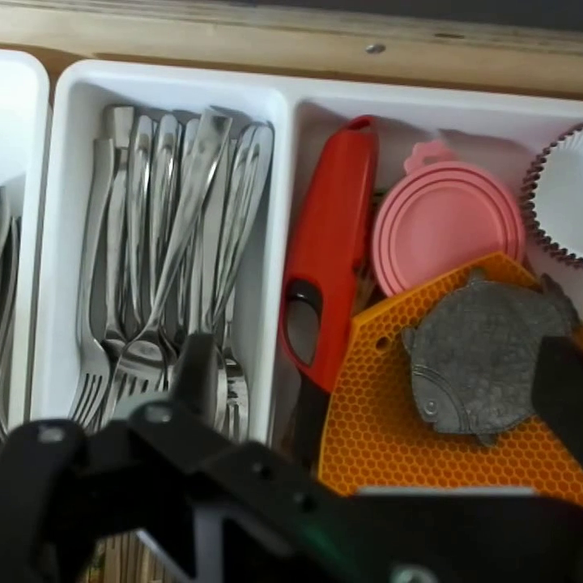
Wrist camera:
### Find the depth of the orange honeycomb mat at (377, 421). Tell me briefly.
Close to 12.8 inches.

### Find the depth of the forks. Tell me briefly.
Close to 13.3 inches.

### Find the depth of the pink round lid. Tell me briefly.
Close to 13.1 inches.

